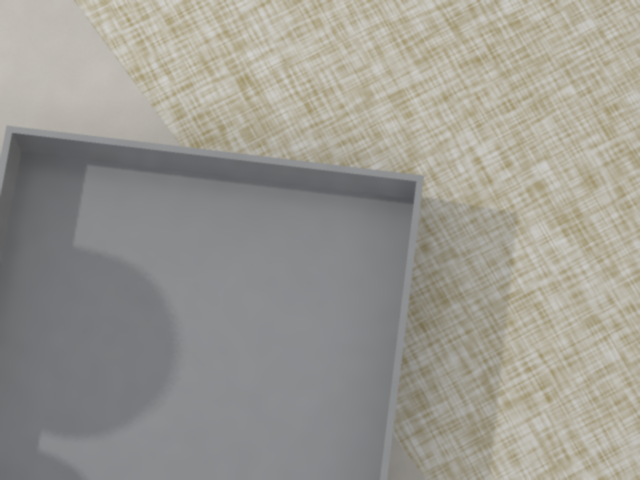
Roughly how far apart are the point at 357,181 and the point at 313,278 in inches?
1.81

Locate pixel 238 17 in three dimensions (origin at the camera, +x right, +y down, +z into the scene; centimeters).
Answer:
(-3.7, -10.0, 87.9)

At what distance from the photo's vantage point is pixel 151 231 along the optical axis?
0.847 meters

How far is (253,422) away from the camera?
823 mm

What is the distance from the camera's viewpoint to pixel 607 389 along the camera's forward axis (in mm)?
829

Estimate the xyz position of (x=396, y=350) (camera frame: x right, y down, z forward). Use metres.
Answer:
(0.032, 0.046, 0.805)

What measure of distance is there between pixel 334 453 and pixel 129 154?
0.511 ft

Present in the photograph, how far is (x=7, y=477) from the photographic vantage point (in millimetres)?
818

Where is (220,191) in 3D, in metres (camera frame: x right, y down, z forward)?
(-0.043, -0.021, 0.852)

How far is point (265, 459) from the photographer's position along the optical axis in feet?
2.686

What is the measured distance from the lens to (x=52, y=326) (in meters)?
0.836

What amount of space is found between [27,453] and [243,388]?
0.095 metres

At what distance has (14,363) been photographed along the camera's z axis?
2.728 ft

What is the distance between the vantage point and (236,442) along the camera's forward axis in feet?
2.693

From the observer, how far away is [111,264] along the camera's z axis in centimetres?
84.3

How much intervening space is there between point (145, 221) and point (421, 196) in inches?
4.79

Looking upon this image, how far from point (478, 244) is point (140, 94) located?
16.4cm

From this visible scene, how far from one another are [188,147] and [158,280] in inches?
2.34
